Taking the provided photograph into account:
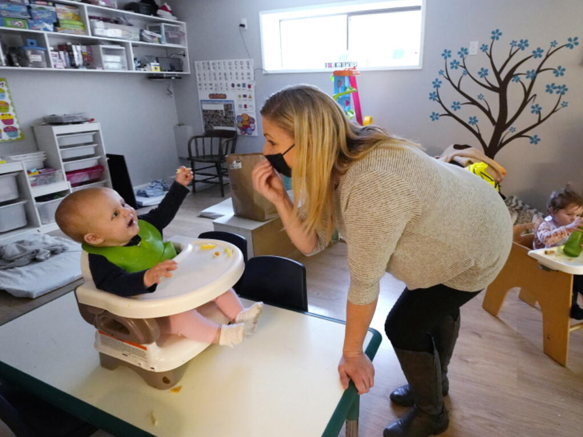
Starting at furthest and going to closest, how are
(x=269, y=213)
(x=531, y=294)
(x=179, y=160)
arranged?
(x=179, y=160)
(x=269, y=213)
(x=531, y=294)

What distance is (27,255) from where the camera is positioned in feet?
9.45

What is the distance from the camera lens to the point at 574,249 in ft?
5.42

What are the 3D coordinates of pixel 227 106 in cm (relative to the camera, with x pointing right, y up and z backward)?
(-78, 136, -474)

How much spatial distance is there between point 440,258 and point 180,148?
472cm

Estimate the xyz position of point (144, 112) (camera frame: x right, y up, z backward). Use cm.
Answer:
(-178, 128, -473)

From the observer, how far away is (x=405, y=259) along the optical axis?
100 centimetres

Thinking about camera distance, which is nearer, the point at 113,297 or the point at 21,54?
the point at 113,297

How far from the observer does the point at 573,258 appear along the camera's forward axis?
1.65 meters

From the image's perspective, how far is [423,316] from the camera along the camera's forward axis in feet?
3.76

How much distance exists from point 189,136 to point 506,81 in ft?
12.0

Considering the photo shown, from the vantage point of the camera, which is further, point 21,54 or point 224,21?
point 224,21

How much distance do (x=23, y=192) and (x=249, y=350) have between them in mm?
3310

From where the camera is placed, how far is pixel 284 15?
4.12m

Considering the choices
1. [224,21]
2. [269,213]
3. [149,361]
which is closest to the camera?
[149,361]

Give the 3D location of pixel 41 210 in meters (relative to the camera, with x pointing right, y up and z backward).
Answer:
(-2.25, 0.07, -3.54)

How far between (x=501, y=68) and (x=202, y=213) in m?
2.74

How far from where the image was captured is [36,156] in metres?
3.60

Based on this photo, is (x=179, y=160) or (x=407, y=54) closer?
(x=407, y=54)

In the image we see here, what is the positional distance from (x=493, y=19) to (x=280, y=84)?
2113mm

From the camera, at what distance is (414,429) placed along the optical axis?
4.46 ft

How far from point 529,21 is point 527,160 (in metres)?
1.10

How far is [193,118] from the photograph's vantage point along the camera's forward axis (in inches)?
200
